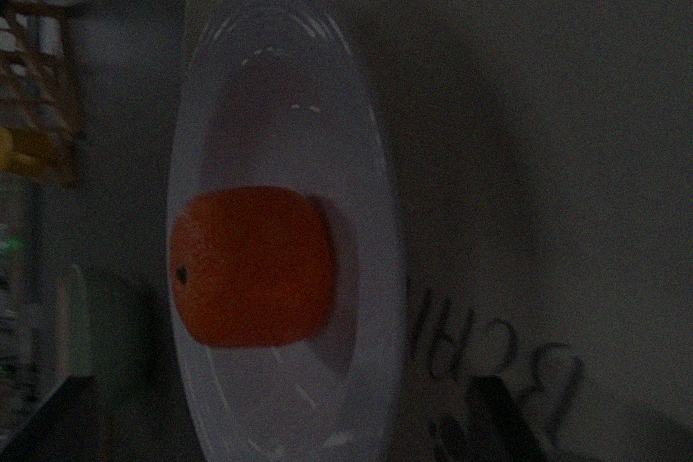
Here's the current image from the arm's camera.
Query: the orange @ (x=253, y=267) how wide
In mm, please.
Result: 63 millimetres.
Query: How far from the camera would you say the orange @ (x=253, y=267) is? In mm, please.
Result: 233 millimetres.
